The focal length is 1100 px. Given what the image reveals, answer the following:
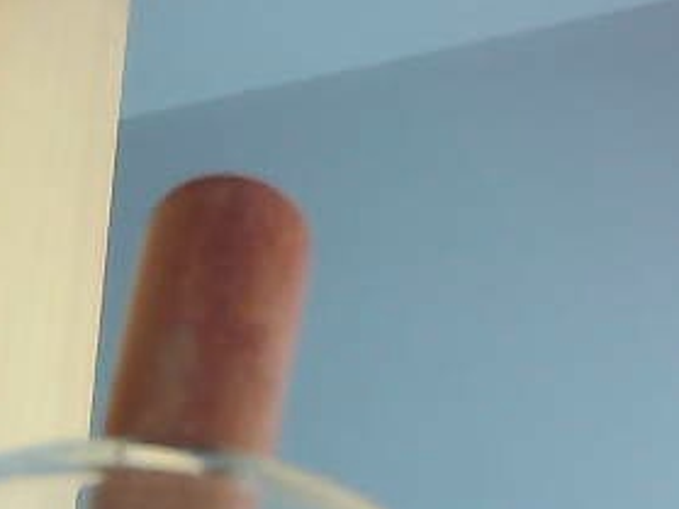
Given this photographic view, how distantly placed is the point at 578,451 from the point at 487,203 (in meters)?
0.51

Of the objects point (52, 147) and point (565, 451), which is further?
point (565, 451)

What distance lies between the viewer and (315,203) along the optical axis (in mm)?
2082

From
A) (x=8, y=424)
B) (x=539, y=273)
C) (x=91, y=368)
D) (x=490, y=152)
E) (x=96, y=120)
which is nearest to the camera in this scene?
(x=8, y=424)

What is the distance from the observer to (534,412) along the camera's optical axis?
1.70 m

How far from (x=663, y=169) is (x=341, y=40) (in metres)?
0.67

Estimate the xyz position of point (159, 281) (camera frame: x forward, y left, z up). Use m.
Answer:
(0.107, 0.018, -0.003)

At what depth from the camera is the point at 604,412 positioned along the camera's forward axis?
1668mm

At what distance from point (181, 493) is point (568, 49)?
2.14m

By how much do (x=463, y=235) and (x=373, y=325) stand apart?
225mm

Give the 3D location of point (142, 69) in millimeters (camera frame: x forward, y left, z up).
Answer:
(2271, 403, 377)

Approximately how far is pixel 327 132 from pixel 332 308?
0.42m

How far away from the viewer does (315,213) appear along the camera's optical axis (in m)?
2.07

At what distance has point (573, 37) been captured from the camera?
2137mm

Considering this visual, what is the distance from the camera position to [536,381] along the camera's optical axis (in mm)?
1730

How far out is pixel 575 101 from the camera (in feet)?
6.71

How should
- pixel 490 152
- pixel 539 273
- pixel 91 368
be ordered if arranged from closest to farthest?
pixel 91 368
pixel 539 273
pixel 490 152

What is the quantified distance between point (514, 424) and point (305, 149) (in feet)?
2.44

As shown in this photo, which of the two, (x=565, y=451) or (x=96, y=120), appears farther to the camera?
(x=565, y=451)

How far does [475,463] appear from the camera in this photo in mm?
1678

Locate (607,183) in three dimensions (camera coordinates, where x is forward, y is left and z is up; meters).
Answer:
(1.915, -0.447, 0.116)

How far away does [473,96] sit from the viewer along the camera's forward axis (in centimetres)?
212.9

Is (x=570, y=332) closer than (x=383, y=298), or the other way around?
(x=570, y=332)
